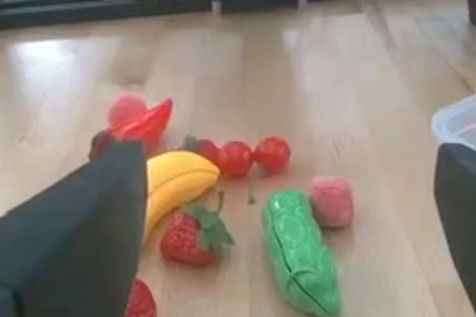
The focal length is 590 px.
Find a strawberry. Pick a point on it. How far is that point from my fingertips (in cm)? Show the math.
Where the fingertips would meet: at (297, 182), depth ≈ 10.9 cm
Strawberry: at (196, 238), depth ≈ 32.9 cm
Forward = object depth - fingertip depth = 32.9 - 10.9 = 22.0 cm
Right of the fingertips ≈ -3.5 cm
Down from the fingertips ≈ 6.9 cm
Distance = √(forward² + right² + down²) = √(22.0² + (-3.5)² + 6.9²) = 23.3 cm
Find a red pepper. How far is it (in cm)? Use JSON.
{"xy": [143, 127], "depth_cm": 45.0}
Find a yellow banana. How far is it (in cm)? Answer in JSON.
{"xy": [180, 172], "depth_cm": 38.3}
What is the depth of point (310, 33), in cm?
65.6
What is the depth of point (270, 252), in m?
0.32
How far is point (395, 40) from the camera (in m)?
0.61
